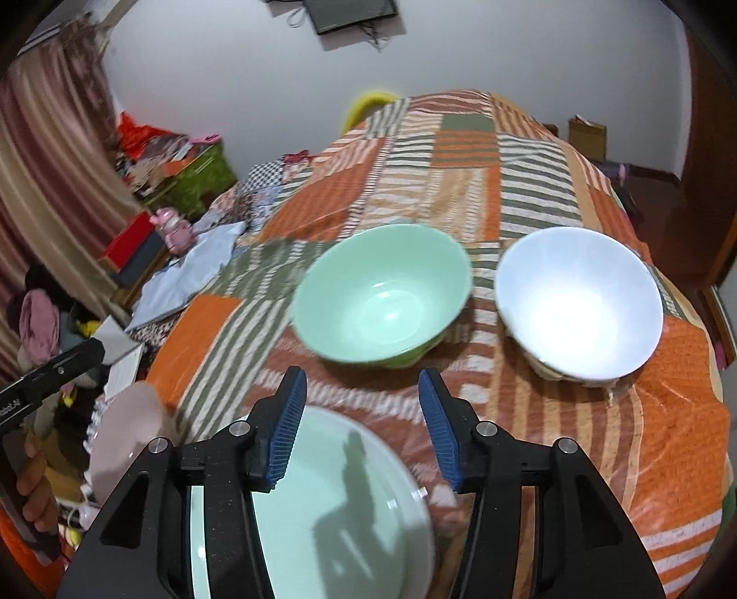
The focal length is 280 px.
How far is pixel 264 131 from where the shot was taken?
1.390 metres

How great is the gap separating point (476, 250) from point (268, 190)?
88.0 cm

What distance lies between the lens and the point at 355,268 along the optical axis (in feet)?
0.885

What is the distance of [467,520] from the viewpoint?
0.400ft

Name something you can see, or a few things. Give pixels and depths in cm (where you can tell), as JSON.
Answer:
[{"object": "green bowl", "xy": [383, 304], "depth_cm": 26.4}, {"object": "white bowl", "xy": [581, 304], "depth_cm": 19.4}, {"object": "pink bowl", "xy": [129, 433]}]

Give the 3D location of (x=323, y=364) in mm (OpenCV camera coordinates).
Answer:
(-31, 50, 239)

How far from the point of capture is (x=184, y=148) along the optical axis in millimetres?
1356

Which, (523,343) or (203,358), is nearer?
(523,343)

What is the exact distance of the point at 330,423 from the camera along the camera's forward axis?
0.174 m

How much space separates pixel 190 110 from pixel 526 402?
207.3 cm

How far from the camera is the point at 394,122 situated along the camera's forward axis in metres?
0.514

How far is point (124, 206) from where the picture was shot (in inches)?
47.16

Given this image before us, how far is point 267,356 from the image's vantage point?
0.265 meters

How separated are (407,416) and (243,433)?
0.439 feet

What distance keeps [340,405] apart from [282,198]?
560mm

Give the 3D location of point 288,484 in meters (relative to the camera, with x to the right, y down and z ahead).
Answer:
(-0.050, 0.125, 0.166)

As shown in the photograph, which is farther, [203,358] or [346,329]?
[203,358]
